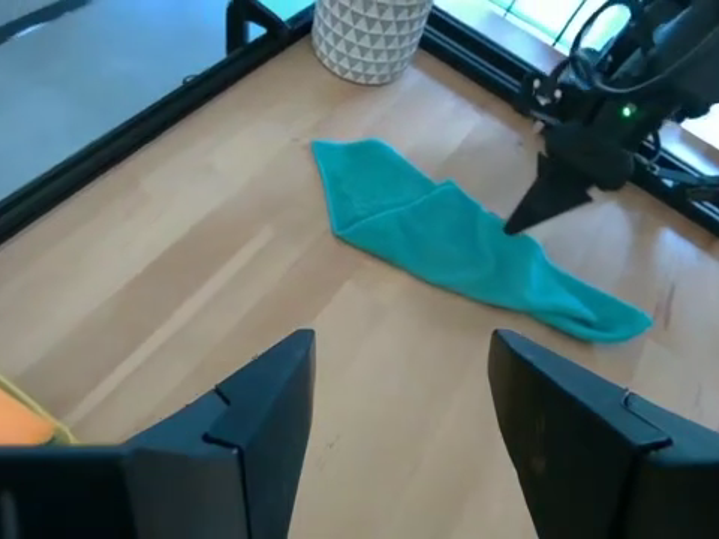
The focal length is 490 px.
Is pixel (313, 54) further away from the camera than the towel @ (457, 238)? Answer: Yes
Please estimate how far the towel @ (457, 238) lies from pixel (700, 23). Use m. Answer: Around 0.25 m
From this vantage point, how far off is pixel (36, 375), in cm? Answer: Around 35 cm
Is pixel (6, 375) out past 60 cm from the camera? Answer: No
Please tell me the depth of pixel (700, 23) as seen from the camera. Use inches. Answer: Around 13 in
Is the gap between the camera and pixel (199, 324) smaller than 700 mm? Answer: Yes
